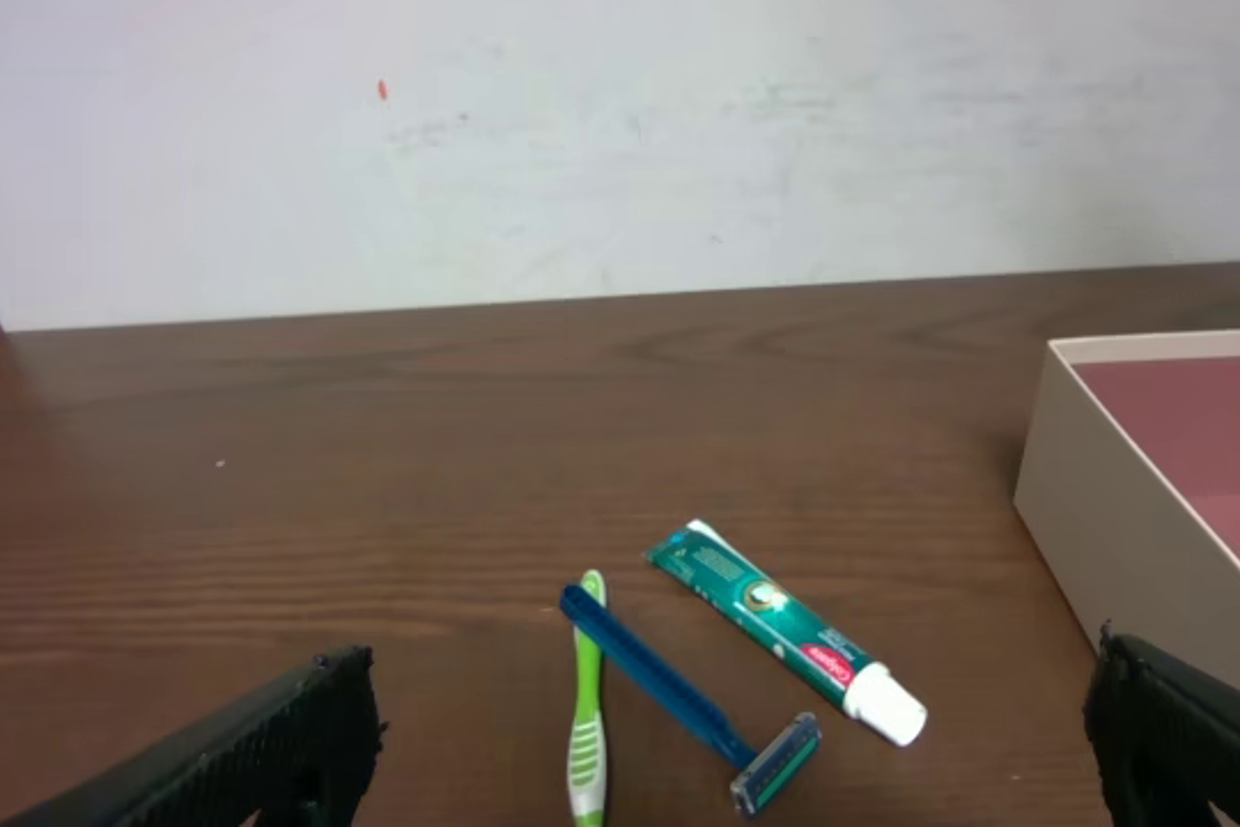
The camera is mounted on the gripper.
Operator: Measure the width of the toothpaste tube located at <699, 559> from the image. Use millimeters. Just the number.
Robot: 21
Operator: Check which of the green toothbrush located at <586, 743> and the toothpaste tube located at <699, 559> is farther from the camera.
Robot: toothpaste tube
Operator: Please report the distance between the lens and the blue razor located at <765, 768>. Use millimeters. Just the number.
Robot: 247
